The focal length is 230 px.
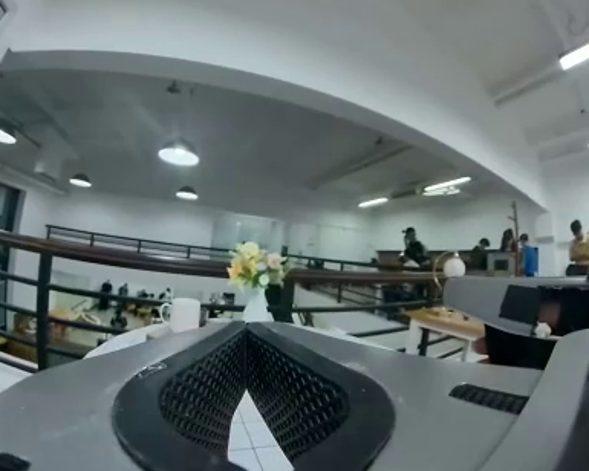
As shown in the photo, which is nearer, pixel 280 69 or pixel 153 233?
pixel 280 69

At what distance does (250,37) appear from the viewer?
121.6 centimetres

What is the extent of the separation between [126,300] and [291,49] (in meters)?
1.88

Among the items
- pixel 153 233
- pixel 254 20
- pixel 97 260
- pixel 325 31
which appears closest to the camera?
pixel 97 260

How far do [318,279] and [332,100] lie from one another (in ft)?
3.89

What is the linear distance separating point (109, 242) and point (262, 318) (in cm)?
591.1

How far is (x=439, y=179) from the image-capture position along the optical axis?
205.65 inches

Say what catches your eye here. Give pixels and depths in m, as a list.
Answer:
- cup (182,314): 0.582 m

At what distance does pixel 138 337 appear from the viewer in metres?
0.60

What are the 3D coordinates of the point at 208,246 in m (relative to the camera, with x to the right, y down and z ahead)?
(-2.235, 0.335, 5.838)

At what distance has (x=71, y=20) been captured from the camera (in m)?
0.68

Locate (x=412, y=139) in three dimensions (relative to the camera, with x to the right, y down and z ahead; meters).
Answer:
(1.079, -0.817, 1.938)

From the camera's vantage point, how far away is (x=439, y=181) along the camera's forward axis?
5.22m

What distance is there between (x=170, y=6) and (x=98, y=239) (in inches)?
225.88

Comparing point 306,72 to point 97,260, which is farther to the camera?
point 306,72

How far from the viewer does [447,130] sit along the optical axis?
201.4cm

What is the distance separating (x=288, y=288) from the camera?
1.31 metres

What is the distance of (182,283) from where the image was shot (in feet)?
18.54
